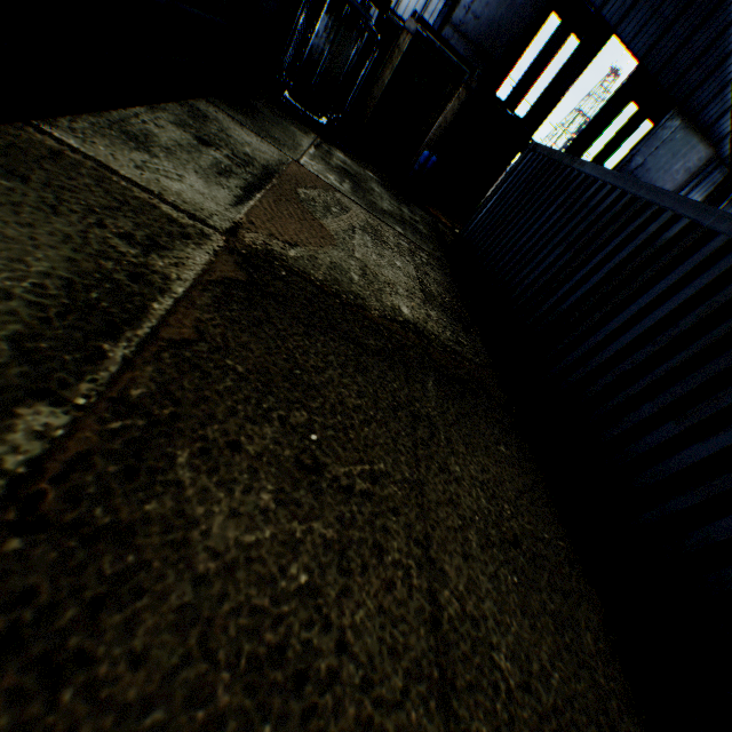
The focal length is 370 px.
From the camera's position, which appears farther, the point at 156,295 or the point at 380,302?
the point at 380,302

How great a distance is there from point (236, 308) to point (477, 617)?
286 cm

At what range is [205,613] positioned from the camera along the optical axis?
1.57 m

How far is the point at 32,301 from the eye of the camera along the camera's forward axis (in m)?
2.09

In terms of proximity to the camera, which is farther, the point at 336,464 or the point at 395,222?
the point at 395,222

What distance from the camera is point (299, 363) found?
3057mm

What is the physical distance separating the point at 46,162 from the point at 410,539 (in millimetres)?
4062

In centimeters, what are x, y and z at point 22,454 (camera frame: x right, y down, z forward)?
(-148, 38, 158)

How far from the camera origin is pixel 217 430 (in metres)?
2.20

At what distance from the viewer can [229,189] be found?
181 inches

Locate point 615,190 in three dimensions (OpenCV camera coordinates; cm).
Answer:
(376, -264, 550)

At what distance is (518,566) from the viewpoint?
9.45 feet

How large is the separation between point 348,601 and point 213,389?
148cm

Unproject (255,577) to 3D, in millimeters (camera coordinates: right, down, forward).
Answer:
(-534, 1021, 1771)

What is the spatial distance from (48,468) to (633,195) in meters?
6.87

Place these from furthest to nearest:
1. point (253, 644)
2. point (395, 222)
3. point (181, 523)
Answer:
1. point (395, 222)
2. point (181, 523)
3. point (253, 644)

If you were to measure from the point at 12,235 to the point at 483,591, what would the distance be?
12.7ft

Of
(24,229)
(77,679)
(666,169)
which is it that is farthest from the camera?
(666,169)

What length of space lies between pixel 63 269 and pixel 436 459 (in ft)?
10.1

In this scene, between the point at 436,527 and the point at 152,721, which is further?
the point at 436,527

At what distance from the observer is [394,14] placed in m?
12.5

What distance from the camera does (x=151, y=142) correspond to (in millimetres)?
4270

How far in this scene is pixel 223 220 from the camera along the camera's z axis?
3982 mm
